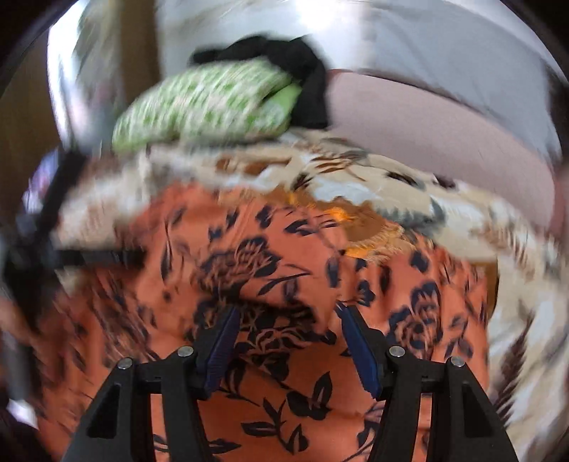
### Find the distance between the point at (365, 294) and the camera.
16.6 cm.

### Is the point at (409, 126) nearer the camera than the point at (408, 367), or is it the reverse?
The point at (408, 367).

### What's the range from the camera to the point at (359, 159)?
38.8 cm.

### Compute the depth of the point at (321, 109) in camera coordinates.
39.5 cm.

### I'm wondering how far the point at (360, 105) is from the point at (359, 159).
13.0 cm.

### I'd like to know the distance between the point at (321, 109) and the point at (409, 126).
19.0 cm.

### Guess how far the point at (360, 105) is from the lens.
36.8 cm.

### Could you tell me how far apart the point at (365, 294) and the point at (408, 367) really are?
10.5 cm.

